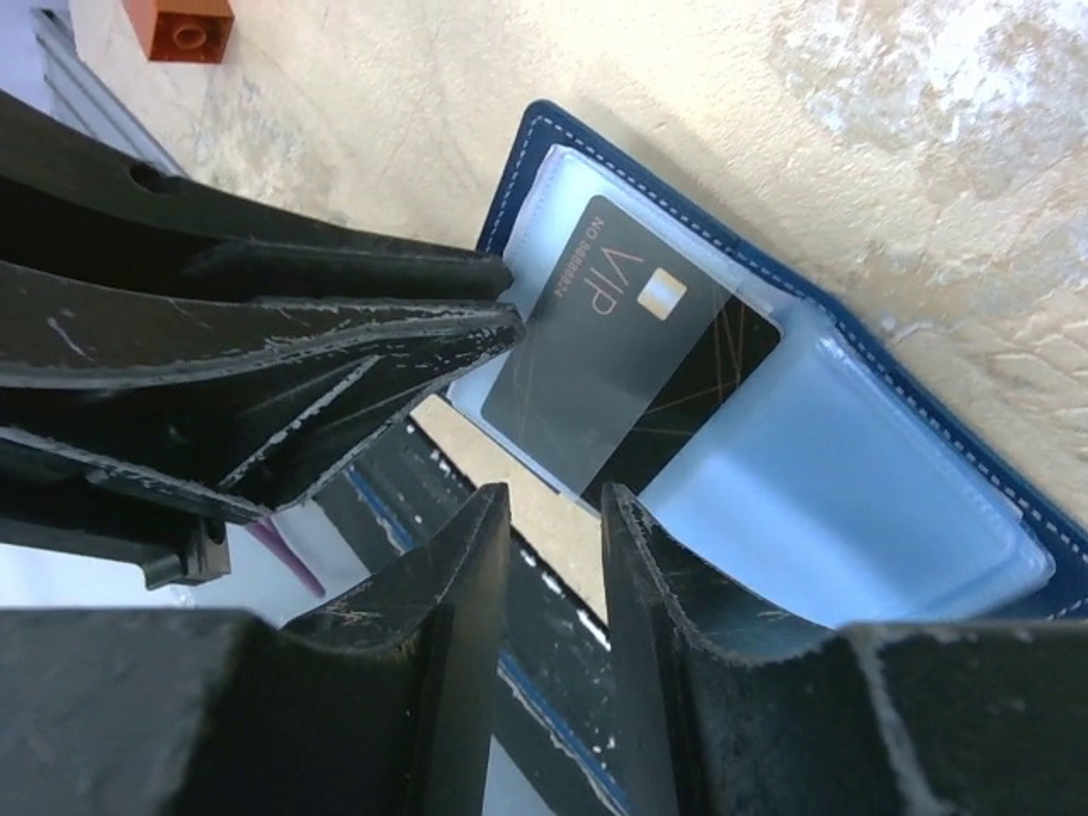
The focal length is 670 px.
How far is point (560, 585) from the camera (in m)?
0.248
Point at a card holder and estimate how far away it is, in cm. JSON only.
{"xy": [825, 483], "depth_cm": 14.7}
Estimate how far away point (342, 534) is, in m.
0.363
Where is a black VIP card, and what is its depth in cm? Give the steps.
Location: (636, 347)
Opposite edges: (537, 304), (698, 427)
Span in the image = sqrt((698 - 537)^2 + (427 - 304)^2) = 203 px
Actual span ≈ 5.3 cm
Distance = focal length * actual span / span in the image = 670 * 5.3 / 203 = 17.5 cm
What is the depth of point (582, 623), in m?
0.242
